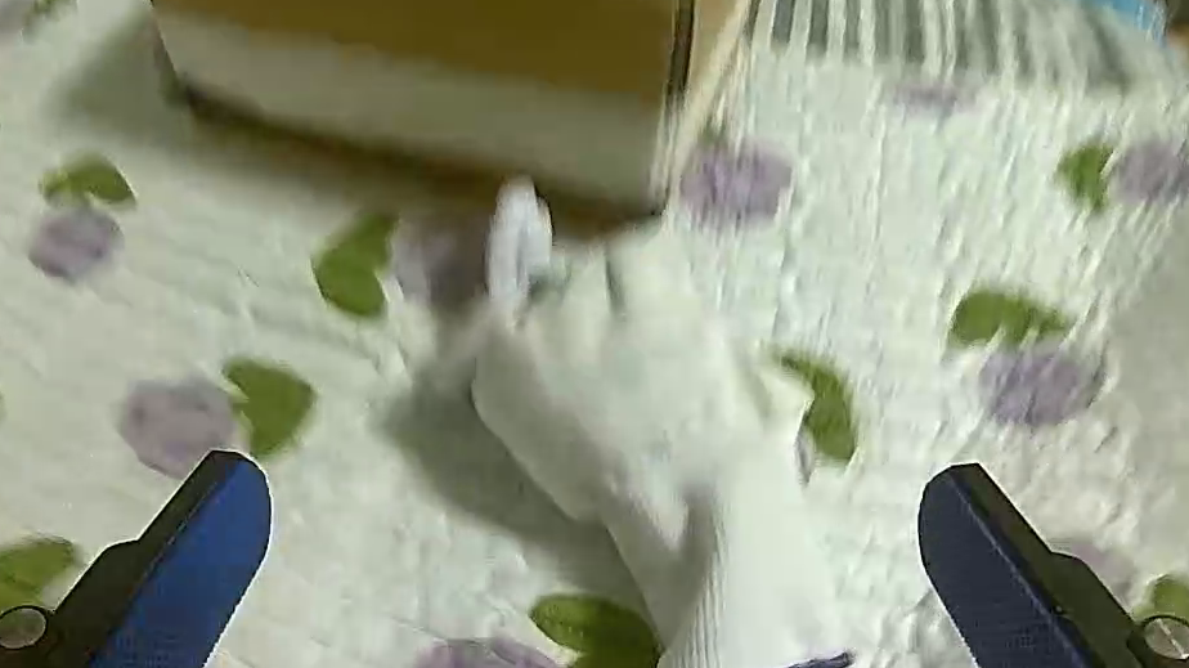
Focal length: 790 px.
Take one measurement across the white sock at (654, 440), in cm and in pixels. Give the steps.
Physical size ≈ 7.2 cm
Edge pixels: (553, 504), (776, 363)
Size in the image = sqrt((776 - 553)^2 + (504 - 363)^2) = 264 px
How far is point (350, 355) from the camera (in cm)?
25.8
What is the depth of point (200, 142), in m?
0.316
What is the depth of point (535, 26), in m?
0.223
